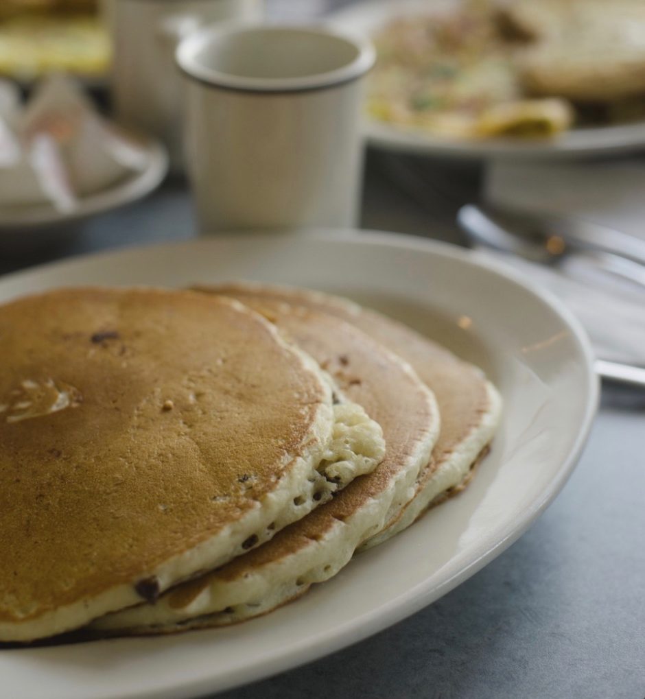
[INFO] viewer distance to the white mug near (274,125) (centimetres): 53.3
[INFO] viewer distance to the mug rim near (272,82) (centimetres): 52.8
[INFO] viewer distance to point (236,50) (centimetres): 57.0
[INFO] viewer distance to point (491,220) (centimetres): 59.0
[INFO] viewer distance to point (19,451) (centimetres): 41.0
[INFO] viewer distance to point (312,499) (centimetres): 39.7
